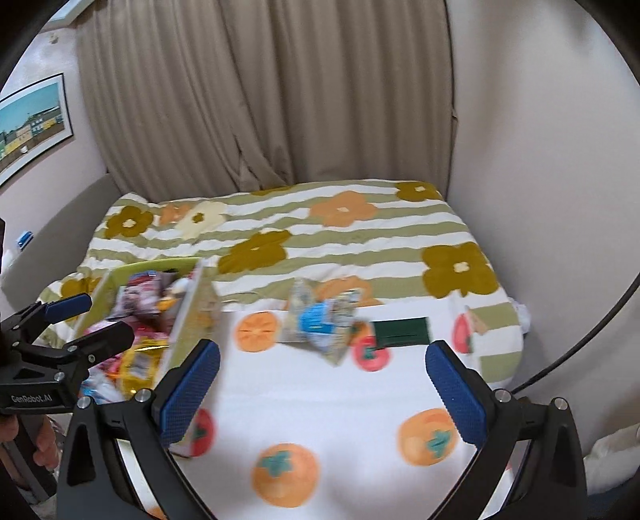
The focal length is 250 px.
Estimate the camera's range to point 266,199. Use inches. 45.4
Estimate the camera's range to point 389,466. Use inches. 8.9
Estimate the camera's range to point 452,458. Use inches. 8.4
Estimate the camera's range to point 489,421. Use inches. 2.1
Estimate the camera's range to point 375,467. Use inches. 9.0
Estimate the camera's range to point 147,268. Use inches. 15.2
